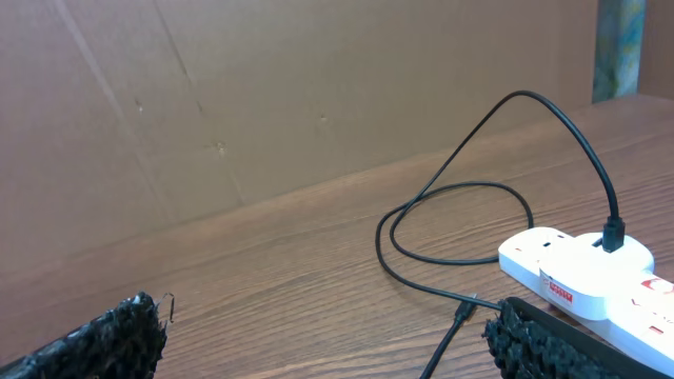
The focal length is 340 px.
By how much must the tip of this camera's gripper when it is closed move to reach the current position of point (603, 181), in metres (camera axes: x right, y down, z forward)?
(0.175, -0.039, 0.125)

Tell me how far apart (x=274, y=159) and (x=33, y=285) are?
49.7cm

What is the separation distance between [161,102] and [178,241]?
240 millimetres

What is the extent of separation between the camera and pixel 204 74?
0.56 metres

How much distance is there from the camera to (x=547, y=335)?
73 mm

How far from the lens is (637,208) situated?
351mm

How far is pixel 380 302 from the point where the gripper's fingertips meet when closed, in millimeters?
263

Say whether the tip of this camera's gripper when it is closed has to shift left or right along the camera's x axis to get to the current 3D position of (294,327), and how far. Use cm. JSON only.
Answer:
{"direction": "left", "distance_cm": 4.0}

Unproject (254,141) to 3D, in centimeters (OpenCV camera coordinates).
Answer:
(-14.2, -8.3, 61.0)

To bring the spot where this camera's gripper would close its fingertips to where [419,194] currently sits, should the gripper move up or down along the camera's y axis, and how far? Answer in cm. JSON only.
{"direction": "up", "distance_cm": 2.6}

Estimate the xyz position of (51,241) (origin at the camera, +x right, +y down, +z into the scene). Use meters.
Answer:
(-0.557, 0.105, 0.665)

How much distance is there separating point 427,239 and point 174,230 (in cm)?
48.5

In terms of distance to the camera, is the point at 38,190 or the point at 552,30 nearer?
the point at 552,30

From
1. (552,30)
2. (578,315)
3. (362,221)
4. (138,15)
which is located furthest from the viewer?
(552,30)

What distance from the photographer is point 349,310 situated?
34.5cm

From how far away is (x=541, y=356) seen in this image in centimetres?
7.6

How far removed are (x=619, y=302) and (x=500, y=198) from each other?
0.22m

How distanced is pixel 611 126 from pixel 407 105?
0.31m

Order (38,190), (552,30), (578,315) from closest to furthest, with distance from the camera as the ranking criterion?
(578,315) → (552,30) → (38,190)

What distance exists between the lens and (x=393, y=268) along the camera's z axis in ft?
1.24

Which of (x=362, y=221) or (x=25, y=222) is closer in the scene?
(x=362, y=221)

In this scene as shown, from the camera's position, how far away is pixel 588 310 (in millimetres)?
238

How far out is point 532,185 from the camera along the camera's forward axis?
441 mm

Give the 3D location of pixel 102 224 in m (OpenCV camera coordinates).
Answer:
(-0.449, 0.071, 0.657)

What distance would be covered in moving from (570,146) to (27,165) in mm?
899

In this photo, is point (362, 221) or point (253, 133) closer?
point (362, 221)

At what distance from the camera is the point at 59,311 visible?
0.51 metres
